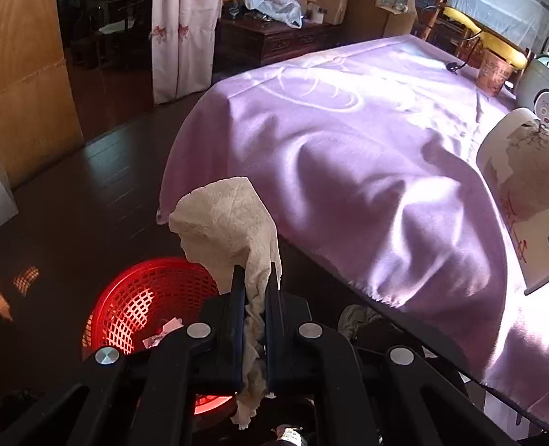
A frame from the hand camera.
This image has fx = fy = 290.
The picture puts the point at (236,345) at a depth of eight centimetres.
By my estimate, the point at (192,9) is one hundred forty-one centimetres from the camera.
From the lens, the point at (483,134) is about thirty-nine centimetres away.
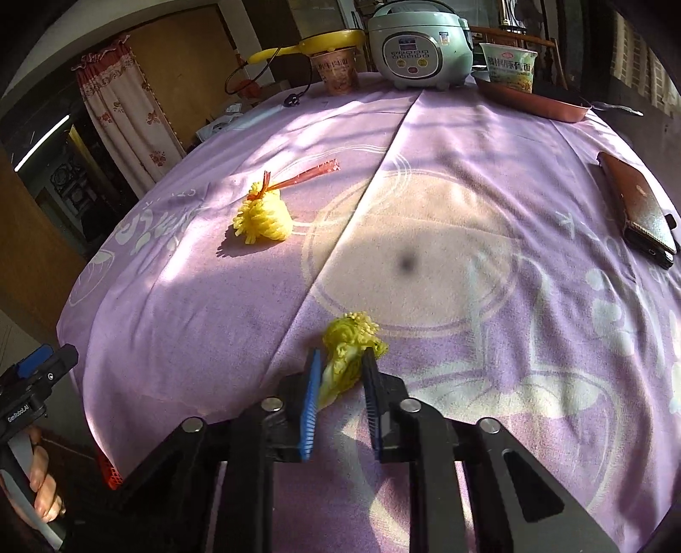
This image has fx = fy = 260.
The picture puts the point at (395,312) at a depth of fourteen centimetres.
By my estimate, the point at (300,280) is seventeen centimetres from the camera.
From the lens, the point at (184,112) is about one hundred forty-two centimetres away.
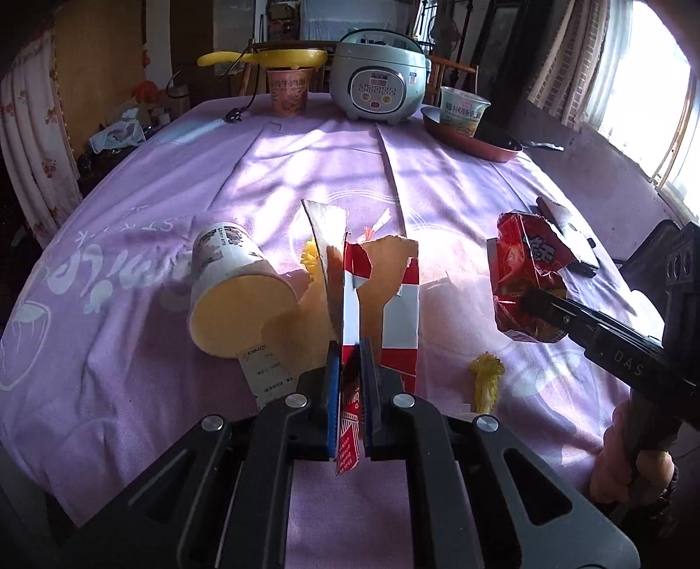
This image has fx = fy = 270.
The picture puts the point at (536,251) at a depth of seventeen centimetres.
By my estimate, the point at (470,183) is thirty-eight centimetres from the camera.
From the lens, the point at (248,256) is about fifteen centimetres away.
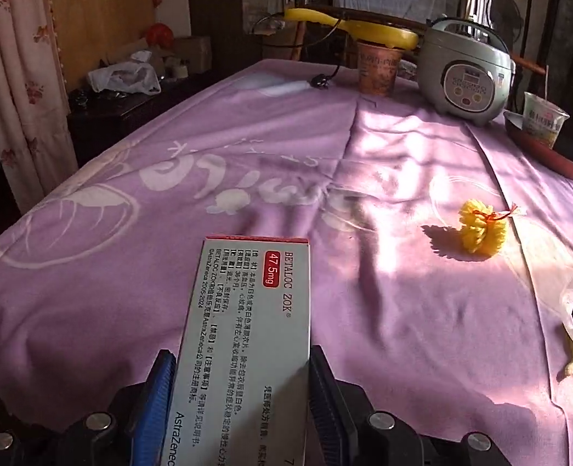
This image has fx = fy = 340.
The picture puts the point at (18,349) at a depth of seventeen centimetres.
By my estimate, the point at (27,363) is seventeen centimetres from the camera.
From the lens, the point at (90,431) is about six centimetres away.
